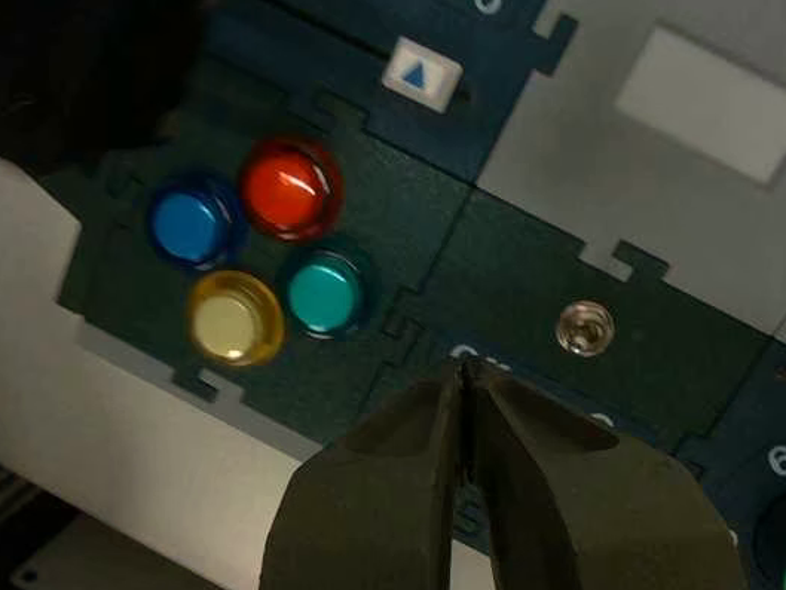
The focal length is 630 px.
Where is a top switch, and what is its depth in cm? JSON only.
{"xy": [586, 330], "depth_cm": 19.7}
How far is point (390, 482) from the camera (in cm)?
8.0
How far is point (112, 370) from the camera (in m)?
0.313
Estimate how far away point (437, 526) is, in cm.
7.2
